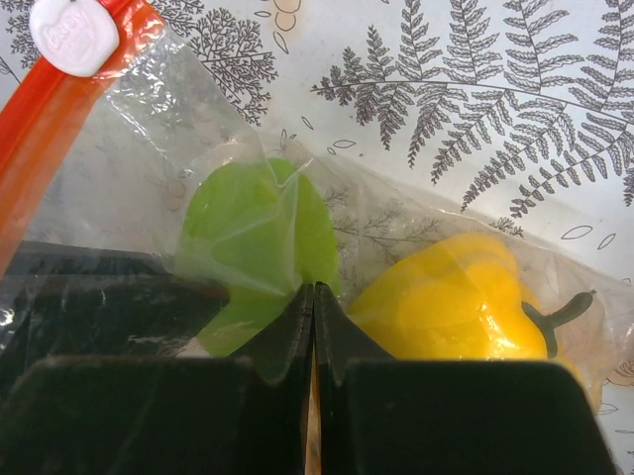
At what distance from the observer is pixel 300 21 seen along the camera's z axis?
0.501 ft

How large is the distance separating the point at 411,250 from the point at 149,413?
0.528 feet

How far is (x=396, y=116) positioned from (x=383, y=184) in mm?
29

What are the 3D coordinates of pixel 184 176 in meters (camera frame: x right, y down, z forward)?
(-0.064, -0.031, 0.186)

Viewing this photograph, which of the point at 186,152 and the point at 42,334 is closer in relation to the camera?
the point at 42,334

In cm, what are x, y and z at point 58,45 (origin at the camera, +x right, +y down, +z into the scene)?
(-11.1, -8.5, 16.6)

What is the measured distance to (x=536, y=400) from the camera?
3.2cm

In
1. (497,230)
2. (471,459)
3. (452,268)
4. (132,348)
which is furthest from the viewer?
(497,230)

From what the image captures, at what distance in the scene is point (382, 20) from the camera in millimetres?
149

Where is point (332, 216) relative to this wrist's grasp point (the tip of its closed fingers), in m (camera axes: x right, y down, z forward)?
(0.008, -0.031, 0.031)

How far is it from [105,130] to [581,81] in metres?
0.206

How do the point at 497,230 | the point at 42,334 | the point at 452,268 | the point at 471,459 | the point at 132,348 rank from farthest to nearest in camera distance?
1. the point at 497,230
2. the point at 452,268
3. the point at 132,348
4. the point at 42,334
5. the point at 471,459

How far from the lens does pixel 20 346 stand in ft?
0.326

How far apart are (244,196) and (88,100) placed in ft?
0.292

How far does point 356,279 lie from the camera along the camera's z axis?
0.190 m

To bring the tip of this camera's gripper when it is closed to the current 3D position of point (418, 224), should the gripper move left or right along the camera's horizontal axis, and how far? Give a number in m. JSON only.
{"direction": "right", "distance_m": 0.047}

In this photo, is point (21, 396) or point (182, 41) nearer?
point (21, 396)

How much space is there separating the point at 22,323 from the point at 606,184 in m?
0.210

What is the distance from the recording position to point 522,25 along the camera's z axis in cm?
14.4

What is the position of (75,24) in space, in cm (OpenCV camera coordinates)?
(-10.1, -9.1, 16.0)

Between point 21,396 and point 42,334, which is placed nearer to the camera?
point 21,396

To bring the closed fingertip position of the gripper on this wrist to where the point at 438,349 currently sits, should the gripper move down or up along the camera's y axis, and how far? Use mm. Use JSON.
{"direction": "down", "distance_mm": 19}

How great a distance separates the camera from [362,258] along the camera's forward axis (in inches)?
7.32

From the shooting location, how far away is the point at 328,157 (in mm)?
171

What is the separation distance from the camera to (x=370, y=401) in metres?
0.032

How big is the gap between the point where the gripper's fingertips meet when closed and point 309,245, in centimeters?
2.5

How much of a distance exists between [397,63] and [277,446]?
145 millimetres
